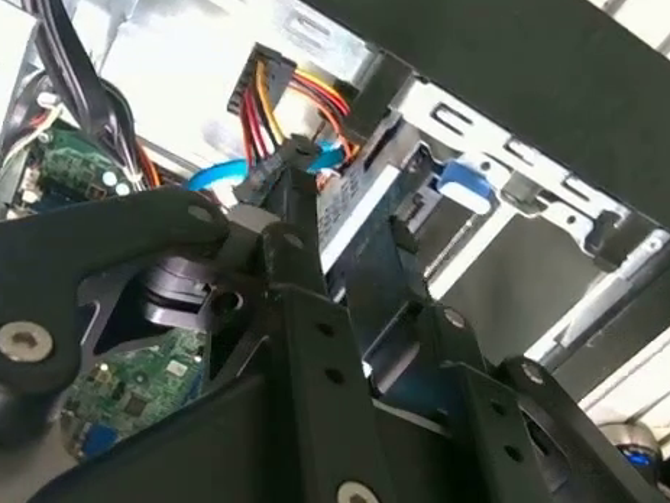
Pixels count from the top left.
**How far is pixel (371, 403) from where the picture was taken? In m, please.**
It's 0.079 metres away.

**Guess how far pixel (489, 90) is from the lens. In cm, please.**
It's 15.4 centimetres away.

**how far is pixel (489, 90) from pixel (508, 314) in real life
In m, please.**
It comes to 0.131 metres.

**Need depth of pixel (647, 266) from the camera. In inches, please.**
Roughly 7.4 inches from the viewpoint.

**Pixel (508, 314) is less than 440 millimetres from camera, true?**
Yes.

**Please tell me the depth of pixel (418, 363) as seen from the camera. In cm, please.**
11.4 centimetres from the camera.

